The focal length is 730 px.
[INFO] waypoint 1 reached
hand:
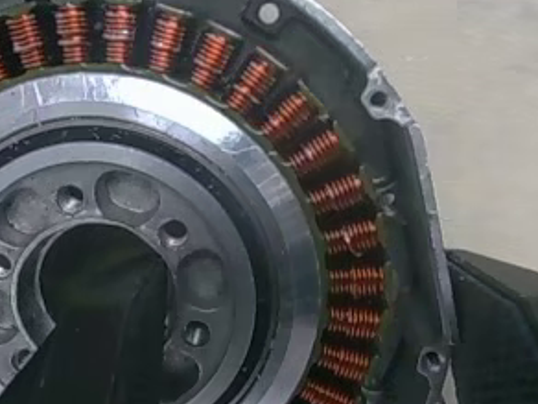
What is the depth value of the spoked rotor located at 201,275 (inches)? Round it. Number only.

4

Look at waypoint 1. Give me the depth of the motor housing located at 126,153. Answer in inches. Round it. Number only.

4

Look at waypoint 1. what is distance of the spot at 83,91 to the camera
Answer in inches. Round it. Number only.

4

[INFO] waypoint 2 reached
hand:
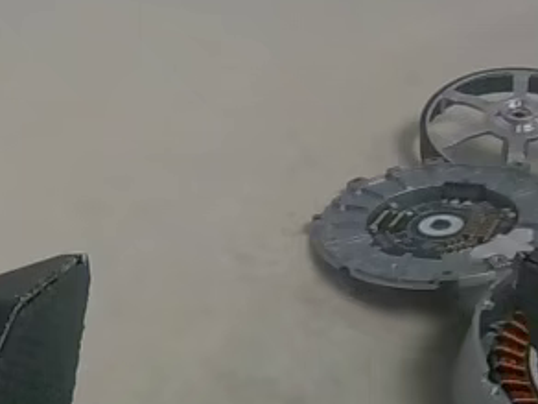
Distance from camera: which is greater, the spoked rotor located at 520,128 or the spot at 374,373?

spoked rotor located at 520,128

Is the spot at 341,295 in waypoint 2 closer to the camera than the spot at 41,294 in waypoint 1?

no

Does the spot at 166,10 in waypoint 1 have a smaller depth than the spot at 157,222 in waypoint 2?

yes

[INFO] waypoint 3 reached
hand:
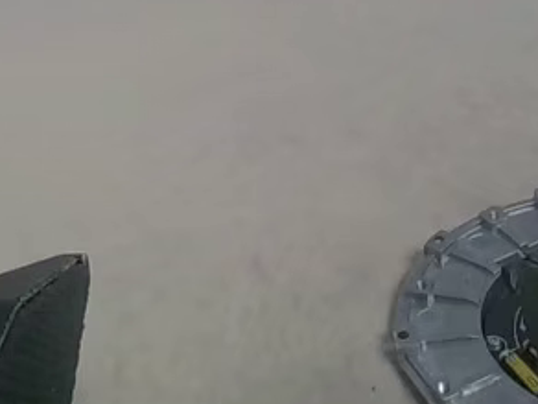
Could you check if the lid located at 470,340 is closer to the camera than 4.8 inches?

no

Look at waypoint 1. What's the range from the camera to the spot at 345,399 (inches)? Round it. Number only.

4

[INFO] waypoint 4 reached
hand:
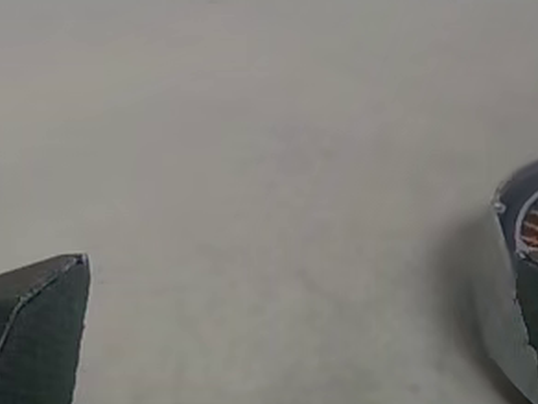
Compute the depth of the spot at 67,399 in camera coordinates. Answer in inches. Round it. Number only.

4

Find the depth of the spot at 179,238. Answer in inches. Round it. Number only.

8

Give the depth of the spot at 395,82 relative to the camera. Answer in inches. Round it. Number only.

12

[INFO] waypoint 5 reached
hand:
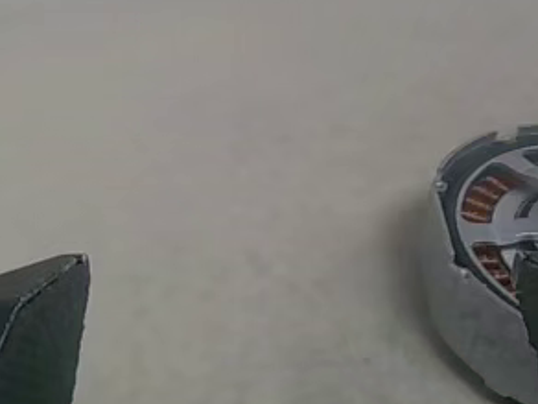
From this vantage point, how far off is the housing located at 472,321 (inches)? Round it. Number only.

7

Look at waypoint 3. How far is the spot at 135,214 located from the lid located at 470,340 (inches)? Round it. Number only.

4

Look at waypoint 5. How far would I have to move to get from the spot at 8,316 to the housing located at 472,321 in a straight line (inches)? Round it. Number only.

5

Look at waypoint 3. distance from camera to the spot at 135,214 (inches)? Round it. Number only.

8

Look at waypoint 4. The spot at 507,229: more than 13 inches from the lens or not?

no

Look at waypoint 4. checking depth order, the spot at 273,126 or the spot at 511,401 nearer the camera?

spot at 511,401

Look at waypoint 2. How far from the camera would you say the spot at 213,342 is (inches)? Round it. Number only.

9

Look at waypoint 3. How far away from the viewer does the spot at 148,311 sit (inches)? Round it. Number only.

7

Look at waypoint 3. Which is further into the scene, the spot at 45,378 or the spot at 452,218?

spot at 452,218

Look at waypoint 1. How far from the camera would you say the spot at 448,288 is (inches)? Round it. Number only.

4

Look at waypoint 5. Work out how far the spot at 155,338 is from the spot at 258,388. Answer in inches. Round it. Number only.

1

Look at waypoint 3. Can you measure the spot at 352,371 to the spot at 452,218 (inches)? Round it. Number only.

3

